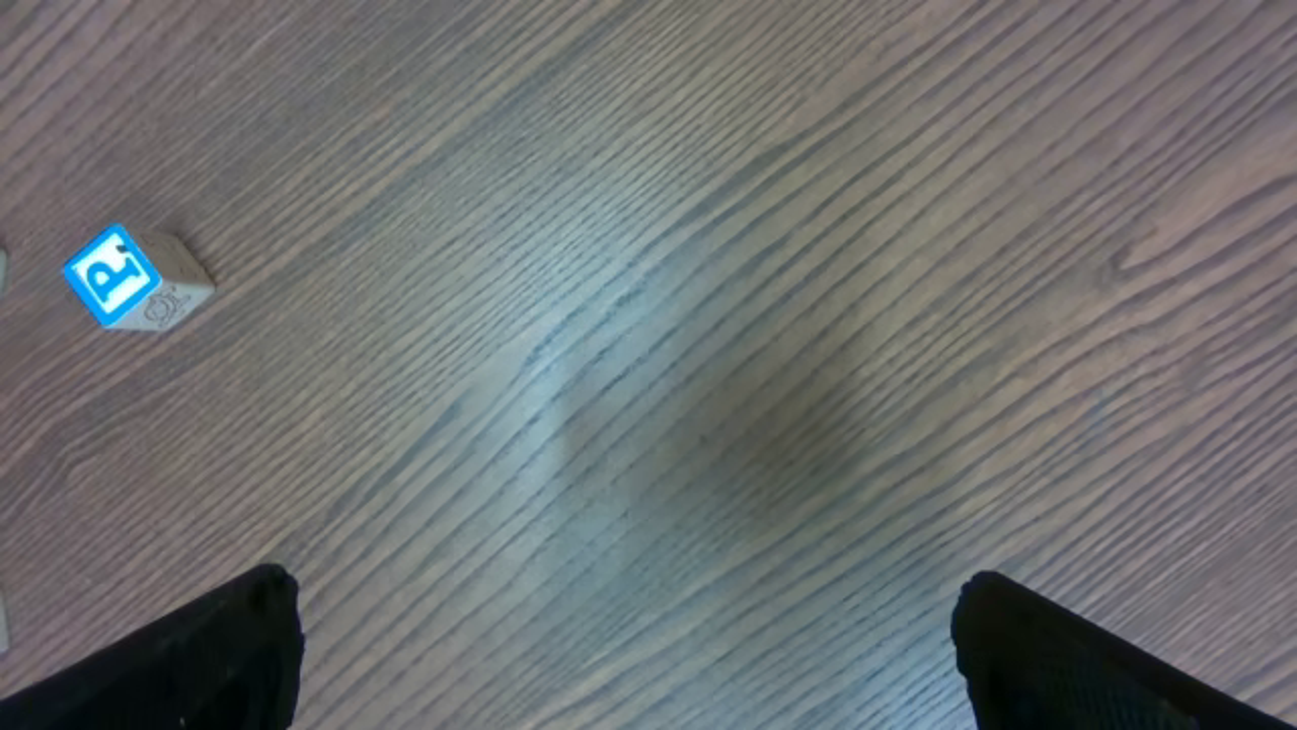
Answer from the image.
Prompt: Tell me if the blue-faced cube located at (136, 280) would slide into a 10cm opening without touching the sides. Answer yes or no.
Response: Yes

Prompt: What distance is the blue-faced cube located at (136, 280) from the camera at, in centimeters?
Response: 24.9cm

